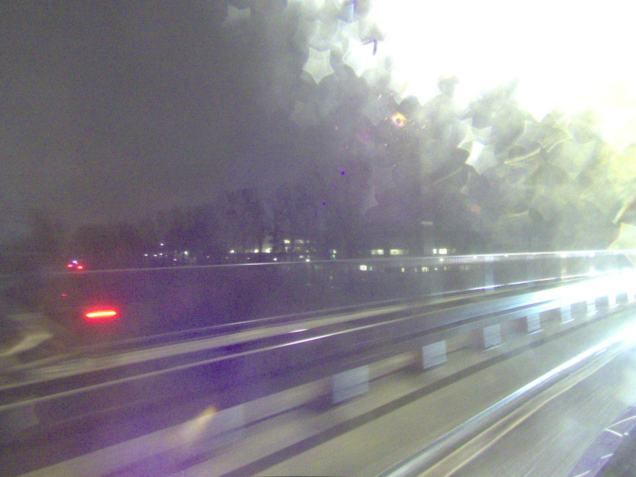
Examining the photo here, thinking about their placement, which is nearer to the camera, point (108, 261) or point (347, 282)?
point (108, 261)

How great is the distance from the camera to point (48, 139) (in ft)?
10.6

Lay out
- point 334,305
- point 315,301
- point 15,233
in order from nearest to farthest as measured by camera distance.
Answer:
point 15,233 → point 334,305 → point 315,301

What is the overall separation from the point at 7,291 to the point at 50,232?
54cm

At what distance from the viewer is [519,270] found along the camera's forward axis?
1177 centimetres

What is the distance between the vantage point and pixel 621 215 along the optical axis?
219 ft

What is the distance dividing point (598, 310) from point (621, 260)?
39.0ft

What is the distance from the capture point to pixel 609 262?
16.2 m

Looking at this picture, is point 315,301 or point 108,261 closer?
point 108,261

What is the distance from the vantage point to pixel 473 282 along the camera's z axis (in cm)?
1034

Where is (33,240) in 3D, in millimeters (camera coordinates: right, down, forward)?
(-2343, 19, 3159)

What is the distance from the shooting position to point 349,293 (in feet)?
24.4

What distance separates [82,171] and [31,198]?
1.52 ft

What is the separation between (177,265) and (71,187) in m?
1.97

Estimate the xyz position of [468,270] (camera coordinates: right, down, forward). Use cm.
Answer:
(380, 78, 1014)

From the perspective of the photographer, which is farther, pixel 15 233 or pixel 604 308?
pixel 604 308

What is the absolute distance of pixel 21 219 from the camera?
3049 mm

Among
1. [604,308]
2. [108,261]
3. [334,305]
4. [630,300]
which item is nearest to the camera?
[108,261]

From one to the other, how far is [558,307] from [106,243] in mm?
6893

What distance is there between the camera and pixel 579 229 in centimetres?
6891

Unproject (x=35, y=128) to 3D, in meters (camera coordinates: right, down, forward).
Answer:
(-2.33, -0.88, 3.15)

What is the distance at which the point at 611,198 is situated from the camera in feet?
215

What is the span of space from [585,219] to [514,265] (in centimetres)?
6683
